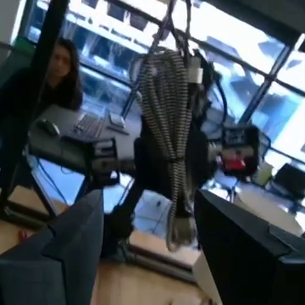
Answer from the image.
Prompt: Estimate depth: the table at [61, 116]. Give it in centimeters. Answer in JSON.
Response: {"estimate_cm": 148.7}

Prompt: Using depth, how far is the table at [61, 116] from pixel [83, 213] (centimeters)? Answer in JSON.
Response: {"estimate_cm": 150.4}

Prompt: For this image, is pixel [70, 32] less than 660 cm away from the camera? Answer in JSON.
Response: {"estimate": true}

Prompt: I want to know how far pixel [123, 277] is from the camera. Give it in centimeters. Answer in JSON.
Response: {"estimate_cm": 82.8}

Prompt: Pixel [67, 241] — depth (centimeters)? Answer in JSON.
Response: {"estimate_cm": 6.3}

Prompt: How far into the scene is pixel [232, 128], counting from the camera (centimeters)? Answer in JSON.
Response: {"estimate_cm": 29.9}

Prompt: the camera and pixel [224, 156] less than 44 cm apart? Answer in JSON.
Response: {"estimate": true}

